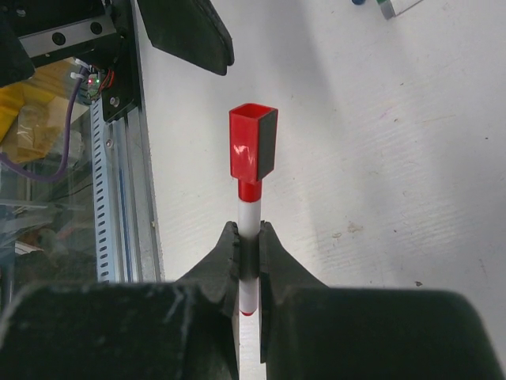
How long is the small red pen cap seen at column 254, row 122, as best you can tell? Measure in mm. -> A ruler laid along the small red pen cap seen at column 254, row 122 would read about 27 millimetres.
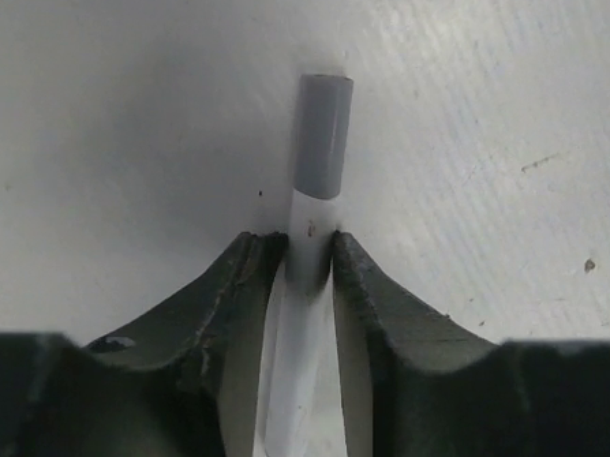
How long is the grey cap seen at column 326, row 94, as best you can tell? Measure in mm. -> A ruler laid along the grey cap seen at column 326, row 94 would read about 32 millimetres.
